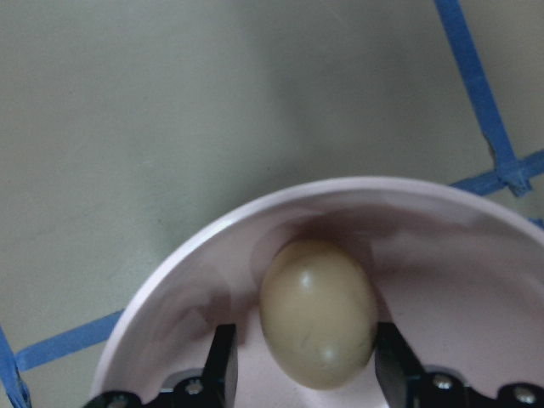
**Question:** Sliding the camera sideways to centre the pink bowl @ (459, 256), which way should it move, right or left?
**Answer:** Right.

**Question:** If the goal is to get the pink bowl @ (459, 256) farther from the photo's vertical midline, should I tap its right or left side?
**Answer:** Left.

